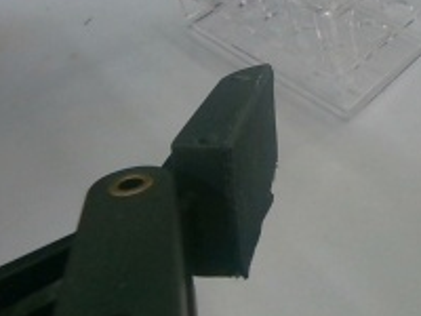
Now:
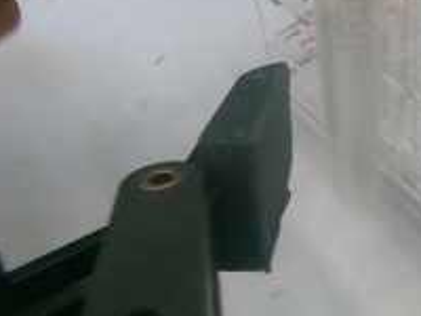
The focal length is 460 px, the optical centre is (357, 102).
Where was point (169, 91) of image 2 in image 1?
[98, 44]
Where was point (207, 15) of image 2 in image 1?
out of view
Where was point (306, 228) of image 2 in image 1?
hidden
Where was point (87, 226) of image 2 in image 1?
[30, 148]
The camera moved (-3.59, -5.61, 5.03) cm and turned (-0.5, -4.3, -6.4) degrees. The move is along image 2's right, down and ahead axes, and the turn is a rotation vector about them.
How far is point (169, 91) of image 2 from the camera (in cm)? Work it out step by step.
In image 1: (98, 44)
Lens distortion: small
Corrected for the turn = (98, 44) rotated by (0.5, 4.3, 6.4) degrees = (149, 17)
Shift in y = 17 − 91 = -74 px
Pixels from centre = 17 − 102 = -85 px
Depth = (focal length × move down − pixels from centre × move ahead) ÷ shift = (460 × (-5.61) − (-85) × 5.03) ÷ (-74) = (-2580.6 − (-427.55)) ÷ (-74) = -2153.05 ÷ (-74) = 29.1 cm
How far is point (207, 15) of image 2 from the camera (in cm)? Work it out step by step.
In image 1: out of view, so can't triangulate
Depth ≈ 33.6 cm
